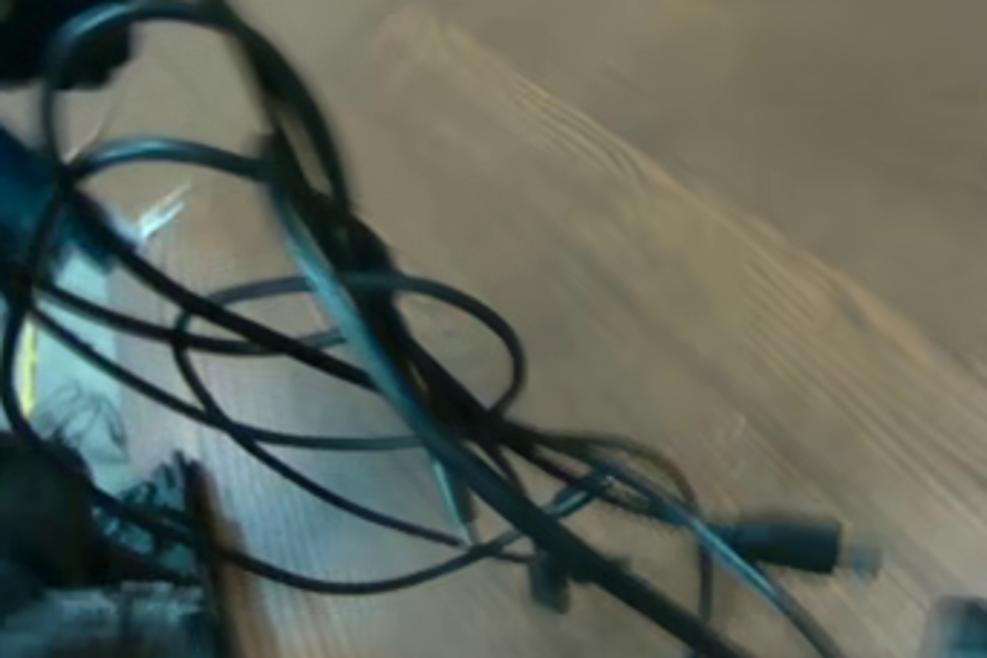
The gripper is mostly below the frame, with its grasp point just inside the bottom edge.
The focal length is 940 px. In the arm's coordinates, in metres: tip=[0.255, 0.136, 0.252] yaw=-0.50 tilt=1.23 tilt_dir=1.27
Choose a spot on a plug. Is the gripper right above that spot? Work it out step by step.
Plug: at (806, 549)
Spot straight below the gripper: below the image
Gap right in the image ≈ -0.033 m
Gap up in the image ≈ 0.145 m
Image right, in the arm's axes = (cos(yaw), sin(yaw)) = (cos(-0.50), sin(-0.50)) = (0.878, -0.479)
Image up, in the arm's axes = (-sin(yaw), cos(yaw)) = (0.479, 0.878)
Move = gap right * image right + gap up * image up = -0.033 * (0.878, -0.479) + 0.145 * (0.479, 0.878) = (0.040, 0.143) m
Goal = tip + move = (0.255, 0.136) + (0.040, 0.143) = (0.295, 0.279) m
Distance to move = sqrt(0.040^2 + 0.143^2) = 0.148 m
Lined up (within 0.02 m)? 0.148 >= 0.02, so no
